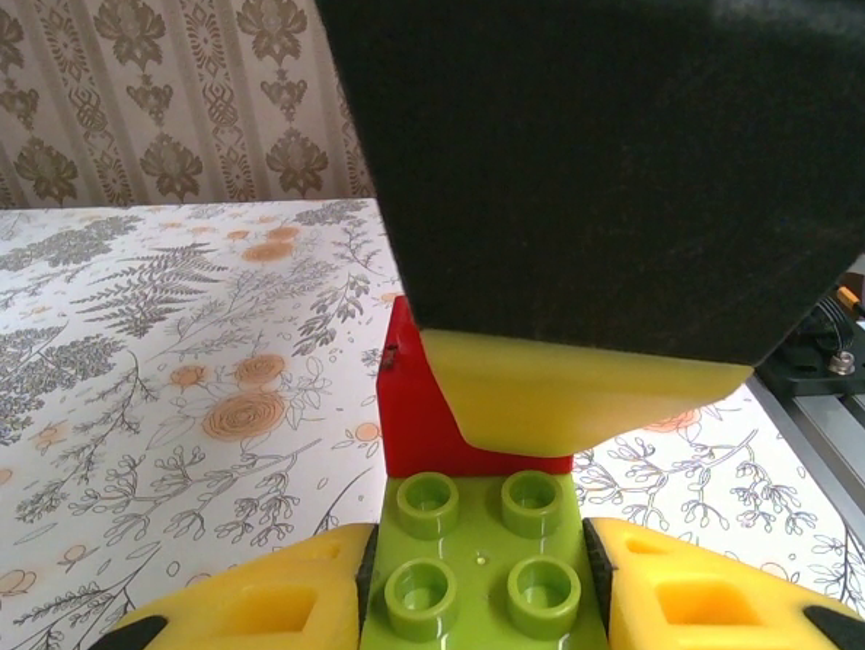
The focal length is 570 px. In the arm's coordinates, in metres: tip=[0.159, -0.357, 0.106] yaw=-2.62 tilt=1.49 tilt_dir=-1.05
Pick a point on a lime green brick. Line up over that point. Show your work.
Lime green brick: pixel (455, 539)
Going straight down, the gripper lands at: (481, 551)
Offset right in the image ≈ -0.003 m
Offset up in the image ≈ -0.006 m, after correcting for the viewing angle (in raw pixels, the point is above the landing spot)
Image right, in the arm's axes = (cos(yaw), sin(yaw)) = (cos(-2.62), sin(-2.62)) = (-0.867, -0.498)
Image up, in the arm's axes = (-sin(yaw), cos(yaw)) = (0.498, -0.867)
Move = offset right × image right + offset up × image up = -0.003 × (-0.867, -0.498) + (-0.006) × (0.498, -0.867) = (0.000, 0.007) m
Target = tip + move = (0.159, -0.357) + (0.000, 0.007) = (0.159, -0.350) m
Distance to move = √(0.000² + 0.007²) = 0.007 m
Lined up before moving (within 0.02 m)? 0.007 < 0.02, so yes
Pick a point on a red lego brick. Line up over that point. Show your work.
Red lego brick: pixel (423, 436)
Going straight down, the gripper lands at: (481, 551)
Offset right in the image ≈ -0.009 m
Offset up in the image ≈ 0.006 m
Image right, in the arm's axes = (cos(yaw), sin(yaw)) = (cos(-2.62), sin(-2.62)) = (-0.867, -0.498)
Image up, in the arm's axes = (-sin(yaw), cos(yaw)) = (0.498, -0.867)
Move = offset right × image right + offset up × image up = -0.009 × (-0.867, -0.498) + 0.006 × (0.498, -0.867) = (0.011, -0.001) m
Target = tip + move = (0.159, -0.357) + (0.011, -0.001) = (0.170, -0.358) m
Distance to move = √(0.011² + (-0.001)²) = 0.011 m
Lined up before moving (within 0.02 m)? 0.011 < 0.02, so yes
